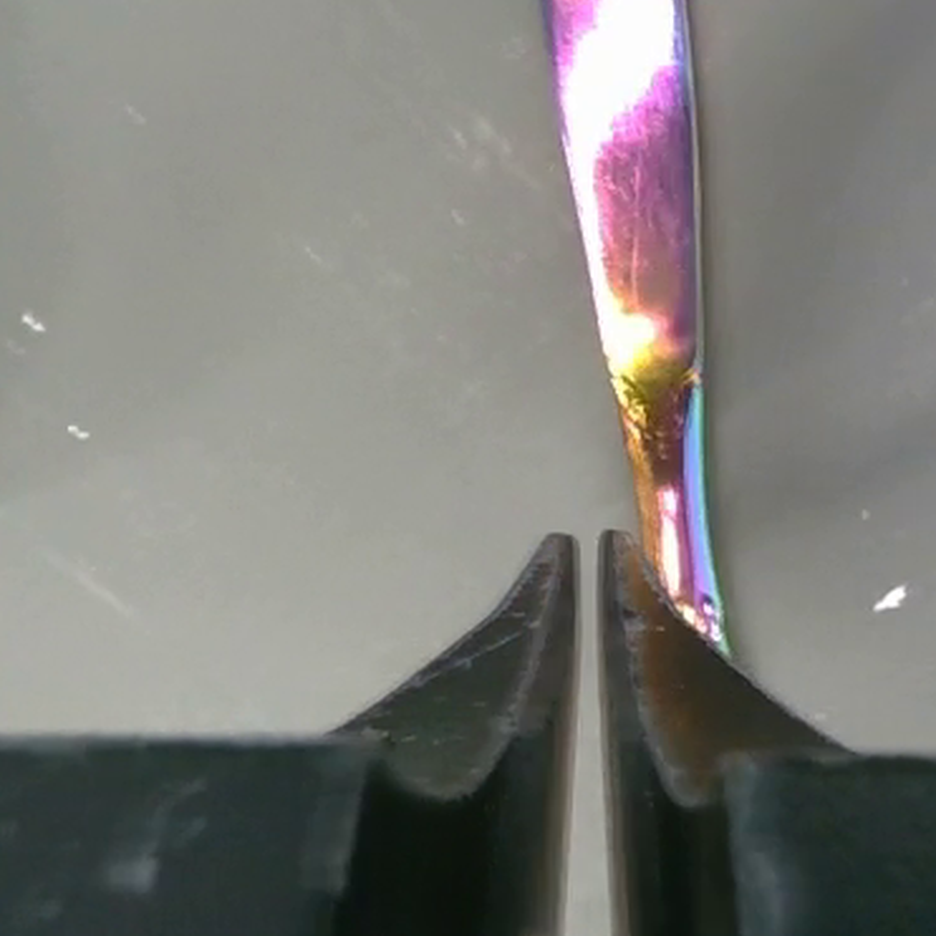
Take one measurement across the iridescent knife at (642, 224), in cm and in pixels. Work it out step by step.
Physical size ≈ 1.7 cm
Opposite edges: (581, 231), (696, 218)
Size in pixels = √((696 - 581)² + (231 - 218)²) = 116 px
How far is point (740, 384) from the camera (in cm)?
15.4
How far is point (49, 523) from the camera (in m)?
0.190
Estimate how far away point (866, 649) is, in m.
0.172
